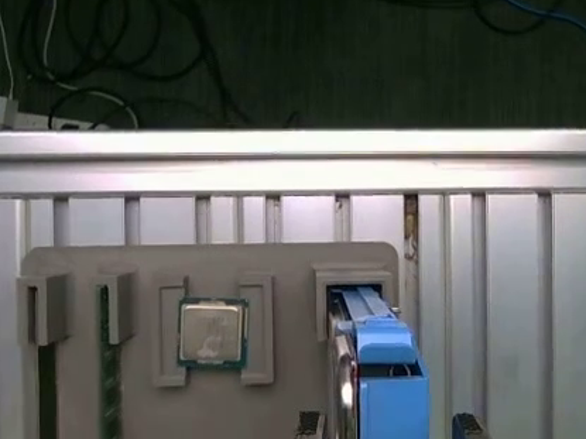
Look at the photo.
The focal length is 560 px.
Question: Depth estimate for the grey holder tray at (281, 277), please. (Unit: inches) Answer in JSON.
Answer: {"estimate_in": 12.4}

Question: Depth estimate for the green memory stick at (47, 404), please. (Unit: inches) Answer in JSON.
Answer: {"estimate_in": 12.3}

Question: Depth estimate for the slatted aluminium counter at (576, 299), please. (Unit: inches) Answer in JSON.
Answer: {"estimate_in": 12.5}

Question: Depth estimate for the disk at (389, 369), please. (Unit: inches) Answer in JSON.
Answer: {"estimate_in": 6.5}

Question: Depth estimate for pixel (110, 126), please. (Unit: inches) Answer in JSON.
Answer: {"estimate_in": 46.8}

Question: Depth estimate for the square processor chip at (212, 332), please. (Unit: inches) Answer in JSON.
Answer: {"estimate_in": 12.0}

